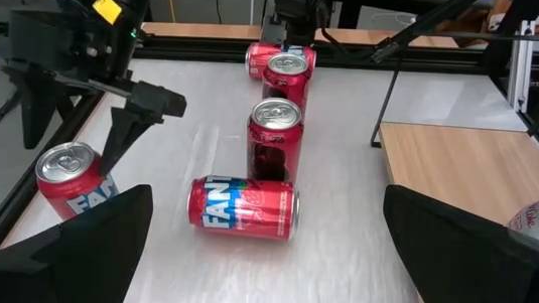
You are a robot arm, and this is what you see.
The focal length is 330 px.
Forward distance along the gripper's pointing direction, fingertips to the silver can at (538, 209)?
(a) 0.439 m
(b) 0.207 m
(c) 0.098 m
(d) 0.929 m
c
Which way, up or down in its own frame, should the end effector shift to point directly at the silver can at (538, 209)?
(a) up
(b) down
b
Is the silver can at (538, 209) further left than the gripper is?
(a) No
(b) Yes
a
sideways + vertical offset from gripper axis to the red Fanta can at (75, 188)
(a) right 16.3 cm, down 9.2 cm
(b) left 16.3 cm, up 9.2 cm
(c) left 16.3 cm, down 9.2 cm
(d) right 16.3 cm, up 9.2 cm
c
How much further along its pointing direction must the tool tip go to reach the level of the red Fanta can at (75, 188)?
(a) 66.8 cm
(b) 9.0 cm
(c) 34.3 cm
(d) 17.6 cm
d
